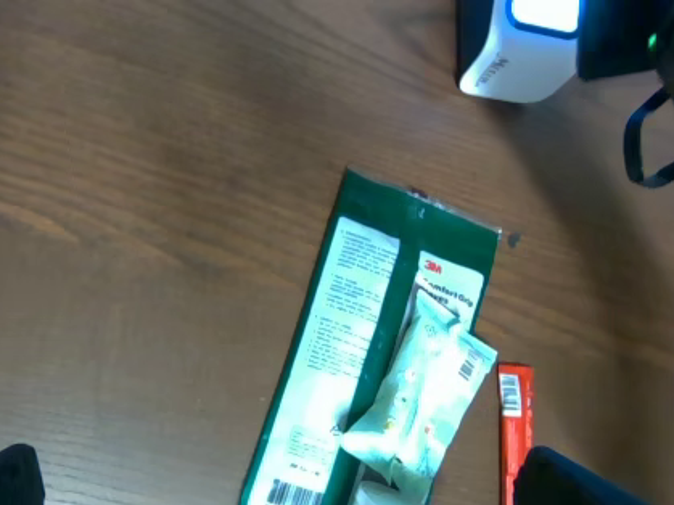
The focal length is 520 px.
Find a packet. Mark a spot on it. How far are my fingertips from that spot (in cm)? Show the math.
Where the fingertips would meet: at (268, 475), depth ≈ 9.5 cm
Packet: at (401, 436), depth ≈ 35.3 cm
Ahead = object depth − fingertip depth = 35.3 − 9.5 = 25.8 cm
Right of the fingertips ≈ 8.7 cm
Down from the fingertips ≈ 6.5 cm
Straight-line distance = √(ahead² + right² + down²) = √(25.8² + 8.7² + 6.5²) = 28.0 cm
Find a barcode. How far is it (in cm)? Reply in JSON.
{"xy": [293, 500], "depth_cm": 35.9}
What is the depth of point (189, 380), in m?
0.368
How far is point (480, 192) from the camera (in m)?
0.444
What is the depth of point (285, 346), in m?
0.386
